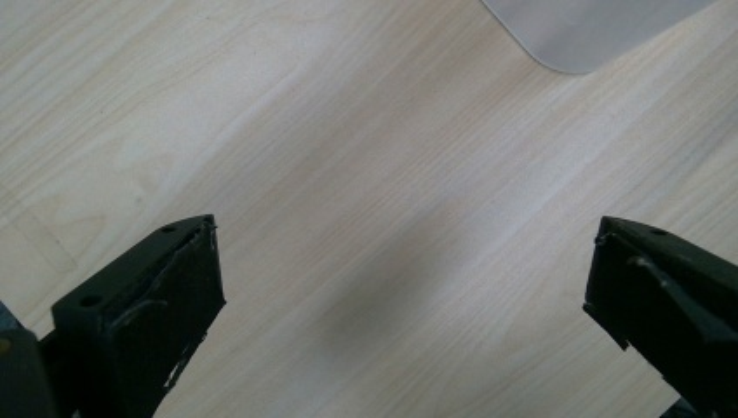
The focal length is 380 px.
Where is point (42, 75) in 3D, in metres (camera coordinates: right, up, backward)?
(-0.150, 0.061, -0.172)

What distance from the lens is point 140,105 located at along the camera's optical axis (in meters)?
0.17

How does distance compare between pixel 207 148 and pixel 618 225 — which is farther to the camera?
pixel 207 148

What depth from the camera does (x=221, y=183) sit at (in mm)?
172

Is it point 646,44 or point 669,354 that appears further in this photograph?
point 646,44

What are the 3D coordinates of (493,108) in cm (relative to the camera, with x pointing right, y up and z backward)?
(5.7, 4.6, -17.4)

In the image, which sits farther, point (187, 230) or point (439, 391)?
point (439, 391)

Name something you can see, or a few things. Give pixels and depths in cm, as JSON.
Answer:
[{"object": "box", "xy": [590, 30], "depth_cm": 17.5}]

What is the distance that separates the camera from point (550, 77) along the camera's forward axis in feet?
0.57

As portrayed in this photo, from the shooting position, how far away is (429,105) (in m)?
0.17

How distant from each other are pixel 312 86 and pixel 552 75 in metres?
0.11

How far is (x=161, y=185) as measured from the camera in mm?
172

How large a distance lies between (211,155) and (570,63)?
0.562 feet

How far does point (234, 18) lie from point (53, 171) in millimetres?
108

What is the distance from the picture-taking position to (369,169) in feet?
0.57

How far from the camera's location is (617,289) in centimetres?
8.2

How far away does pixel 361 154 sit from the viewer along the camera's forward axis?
0.17 meters

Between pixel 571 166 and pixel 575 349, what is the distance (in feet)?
0.28
